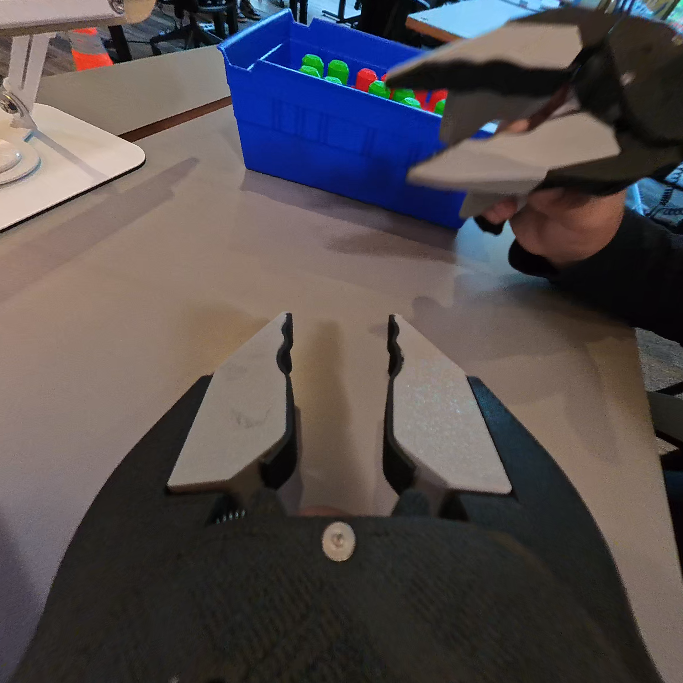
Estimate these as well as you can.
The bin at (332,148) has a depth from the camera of 294 millimetres.
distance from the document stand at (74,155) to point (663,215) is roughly 3462 millimetres
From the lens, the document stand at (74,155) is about 285 millimetres away.
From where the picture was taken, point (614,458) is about 216 millimetres away.
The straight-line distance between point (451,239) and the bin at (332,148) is 163 millimetres.
